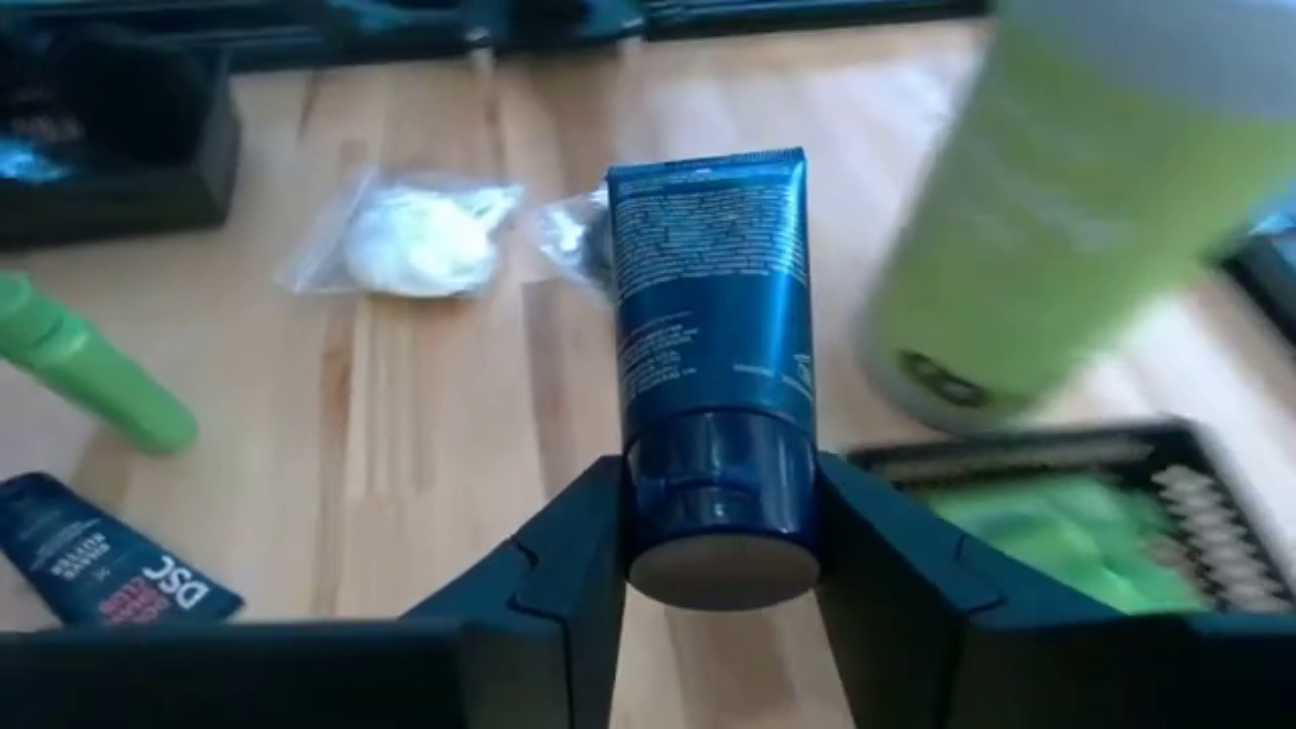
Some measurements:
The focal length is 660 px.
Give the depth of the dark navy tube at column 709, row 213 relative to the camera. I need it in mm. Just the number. 100
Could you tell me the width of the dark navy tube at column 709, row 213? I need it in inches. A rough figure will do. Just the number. 1
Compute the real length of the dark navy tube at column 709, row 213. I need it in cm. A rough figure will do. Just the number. 7
